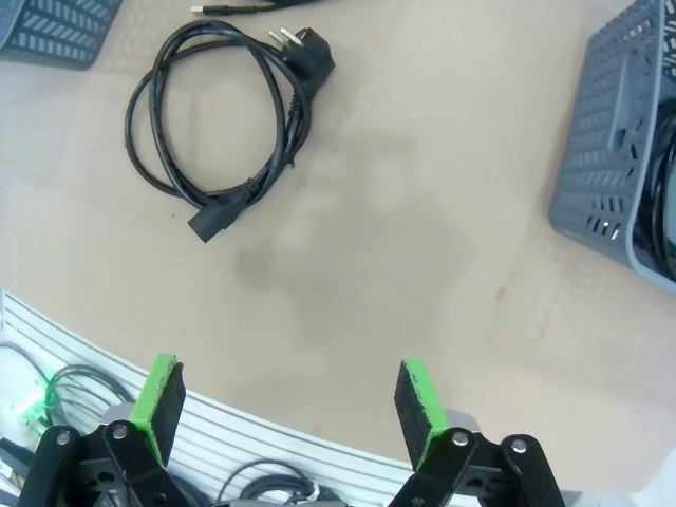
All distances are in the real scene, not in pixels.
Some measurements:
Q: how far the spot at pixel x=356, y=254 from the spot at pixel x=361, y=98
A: 0.124 m.
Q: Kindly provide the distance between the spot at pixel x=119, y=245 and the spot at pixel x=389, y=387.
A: 0.280 m.
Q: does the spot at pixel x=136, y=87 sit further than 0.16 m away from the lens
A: Yes.
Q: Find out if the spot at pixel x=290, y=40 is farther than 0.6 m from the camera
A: No.
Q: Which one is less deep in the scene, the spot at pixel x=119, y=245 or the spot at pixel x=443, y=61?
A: The spot at pixel x=443, y=61.
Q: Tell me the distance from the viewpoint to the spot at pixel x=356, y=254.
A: 0.306 m.
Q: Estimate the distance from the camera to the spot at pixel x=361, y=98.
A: 0.281 m.
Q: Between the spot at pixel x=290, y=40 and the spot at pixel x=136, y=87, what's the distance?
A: 0.153 m.
